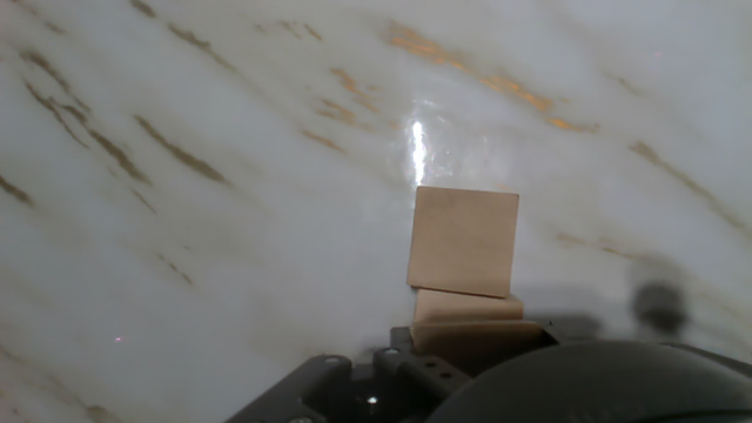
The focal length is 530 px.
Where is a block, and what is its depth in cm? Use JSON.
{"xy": [465, 219], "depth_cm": 24.9}
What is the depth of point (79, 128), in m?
0.324
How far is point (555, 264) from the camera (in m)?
0.293
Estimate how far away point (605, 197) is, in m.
0.292
